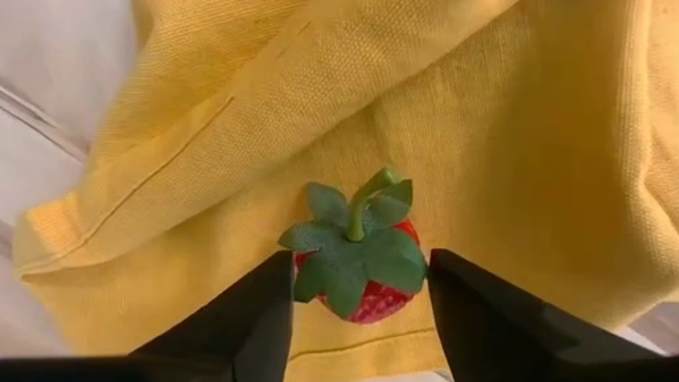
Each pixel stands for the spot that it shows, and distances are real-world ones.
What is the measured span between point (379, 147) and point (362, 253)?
2.8 cm

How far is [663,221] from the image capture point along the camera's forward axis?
0.090 metres

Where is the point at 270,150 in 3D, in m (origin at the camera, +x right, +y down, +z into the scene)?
(-0.015, -0.009, 0.093)

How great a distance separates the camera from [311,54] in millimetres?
82

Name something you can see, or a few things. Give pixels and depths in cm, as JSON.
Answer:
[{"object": "red strawberry", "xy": [361, 272], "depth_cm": 10.9}]

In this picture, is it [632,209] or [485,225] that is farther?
[485,225]

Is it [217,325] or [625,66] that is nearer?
[217,325]

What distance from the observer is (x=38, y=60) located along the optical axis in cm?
11.2

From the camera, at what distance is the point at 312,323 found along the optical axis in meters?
0.145

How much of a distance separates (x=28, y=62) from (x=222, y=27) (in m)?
0.064

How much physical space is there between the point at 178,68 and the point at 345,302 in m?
0.069

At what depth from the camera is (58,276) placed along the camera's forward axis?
13.2cm

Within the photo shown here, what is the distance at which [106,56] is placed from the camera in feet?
0.364

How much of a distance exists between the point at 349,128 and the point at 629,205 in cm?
6.5

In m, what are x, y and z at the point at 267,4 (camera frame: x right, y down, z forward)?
(-0.016, -0.040, 0.092)

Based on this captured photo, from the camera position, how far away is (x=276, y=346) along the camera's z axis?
0.083 metres

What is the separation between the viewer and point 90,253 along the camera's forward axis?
0.363ft
